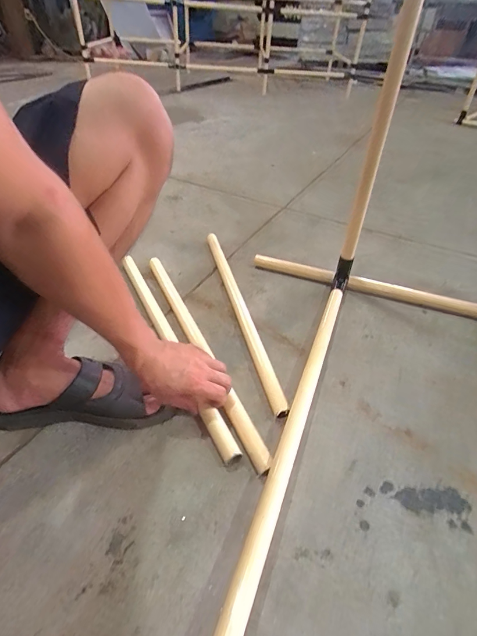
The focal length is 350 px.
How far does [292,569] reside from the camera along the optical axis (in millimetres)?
417

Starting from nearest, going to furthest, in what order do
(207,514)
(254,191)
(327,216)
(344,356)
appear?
(207,514), (344,356), (327,216), (254,191)

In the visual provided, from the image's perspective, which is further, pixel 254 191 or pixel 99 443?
pixel 254 191

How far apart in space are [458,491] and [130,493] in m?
0.464

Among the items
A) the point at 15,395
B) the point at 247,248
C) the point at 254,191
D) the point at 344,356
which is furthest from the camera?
the point at 254,191

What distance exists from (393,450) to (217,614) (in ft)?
1.085

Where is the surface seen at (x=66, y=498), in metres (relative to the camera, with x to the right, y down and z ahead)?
(-0.230, 0.241, 0.469)

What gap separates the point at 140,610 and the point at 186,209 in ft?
3.401

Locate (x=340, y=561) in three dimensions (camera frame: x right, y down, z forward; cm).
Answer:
(12.5, 29.8, 42.8)

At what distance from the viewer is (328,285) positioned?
2.783ft

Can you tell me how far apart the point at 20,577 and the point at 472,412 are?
2.272 ft

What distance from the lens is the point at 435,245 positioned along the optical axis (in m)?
1.055

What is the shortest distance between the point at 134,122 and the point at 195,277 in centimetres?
47.2

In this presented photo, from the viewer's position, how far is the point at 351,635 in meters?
0.375

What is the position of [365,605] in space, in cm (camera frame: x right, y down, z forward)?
(14.4, 32.7, 39.5)

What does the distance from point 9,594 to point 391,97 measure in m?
1.078

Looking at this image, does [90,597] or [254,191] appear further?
[254,191]

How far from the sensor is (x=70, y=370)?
51.3cm

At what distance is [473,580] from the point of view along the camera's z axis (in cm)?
42.0

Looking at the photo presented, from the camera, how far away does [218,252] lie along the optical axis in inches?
36.39

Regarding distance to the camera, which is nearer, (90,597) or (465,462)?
(90,597)

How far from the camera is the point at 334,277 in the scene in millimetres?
842

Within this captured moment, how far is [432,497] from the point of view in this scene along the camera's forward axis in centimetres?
49.1
